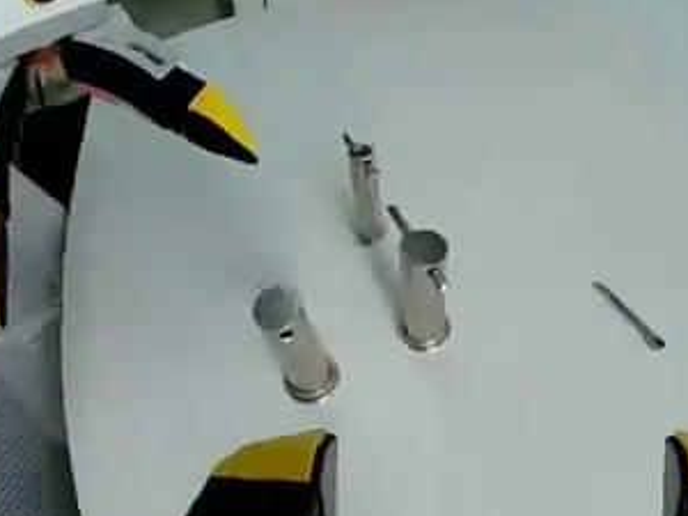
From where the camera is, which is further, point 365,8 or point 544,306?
point 365,8

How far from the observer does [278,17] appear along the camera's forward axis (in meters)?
0.52

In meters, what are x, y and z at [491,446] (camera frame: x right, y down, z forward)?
(0.061, 0.084, 0.196)

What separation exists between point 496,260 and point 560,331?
5.6 centimetres

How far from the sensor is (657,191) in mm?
277

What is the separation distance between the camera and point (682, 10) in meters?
0.49

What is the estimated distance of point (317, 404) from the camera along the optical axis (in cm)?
22.1

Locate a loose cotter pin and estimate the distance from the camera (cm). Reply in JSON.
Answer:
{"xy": [629, 315], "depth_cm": 22.3}

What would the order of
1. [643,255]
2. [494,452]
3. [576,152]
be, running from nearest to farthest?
[494,452], [643,255], [576,152]

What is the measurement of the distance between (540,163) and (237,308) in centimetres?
21.8

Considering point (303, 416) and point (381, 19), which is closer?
point (303, 416)

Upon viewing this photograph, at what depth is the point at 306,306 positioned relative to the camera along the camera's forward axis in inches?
10.17

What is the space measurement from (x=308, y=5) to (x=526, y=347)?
0.49 m

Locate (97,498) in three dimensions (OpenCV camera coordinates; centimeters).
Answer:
(-13.2, 11.8, 19.9)

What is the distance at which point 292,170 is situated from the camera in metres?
0.33

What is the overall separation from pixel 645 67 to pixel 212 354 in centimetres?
45.7

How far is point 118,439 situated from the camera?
8.66 inches

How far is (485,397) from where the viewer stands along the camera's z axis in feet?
0.69
